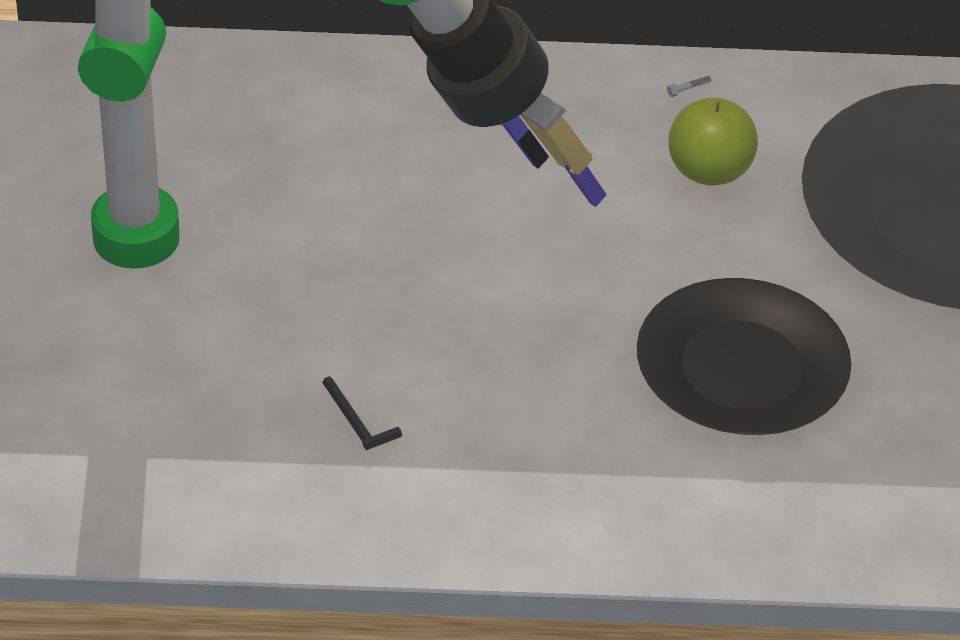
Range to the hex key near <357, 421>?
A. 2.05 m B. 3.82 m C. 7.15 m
A

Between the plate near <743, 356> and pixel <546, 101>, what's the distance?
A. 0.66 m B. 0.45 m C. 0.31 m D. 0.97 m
C

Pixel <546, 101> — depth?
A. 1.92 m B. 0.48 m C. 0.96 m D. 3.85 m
A

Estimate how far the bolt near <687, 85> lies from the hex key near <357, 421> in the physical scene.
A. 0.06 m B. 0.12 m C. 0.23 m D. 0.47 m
D

